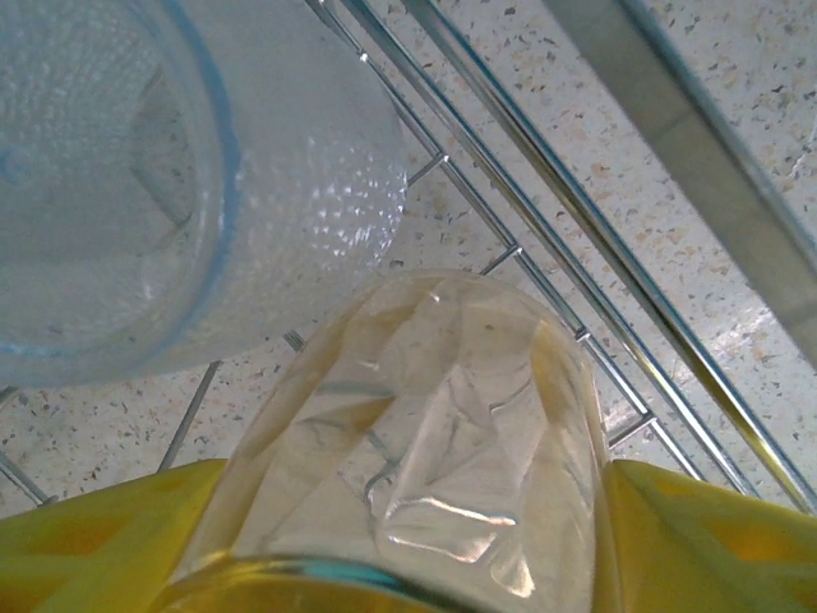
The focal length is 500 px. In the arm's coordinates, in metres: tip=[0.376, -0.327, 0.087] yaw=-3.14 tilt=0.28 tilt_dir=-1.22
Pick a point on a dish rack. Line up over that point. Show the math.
Dish rack: pixel (352, 19)
Going straight down, the gripper lands at: (415, 488)
Error right in the picture ≈ -0.025 m
Error up in the picture ≈ 0.103 m
Picture right, in the arm's axes = (cos(yaw), sin(yaw)) = (cos(-3.14), sin(-3.14)) = (-1.000, -0.002)
Picture up, in the arm's axes = (-sin(yaw), cos(yaw)) = (0.002, -1.000)
Move = error right × picture right + error up × picture up = -0.025 × (-1.000, -0.002) + 0.103 × (0.002, -1.000) = (0.025, -0.103) m
Goal = tip + move = (0.376, -0.327) + (0.025, -0.103) = (0.401, -0.430) m
Length of the move = √(0.025² + (-0.103)²) = 0.106 m
Lined up before the move (within 0.02 m)? 0.106 ≥ 0.02, so no
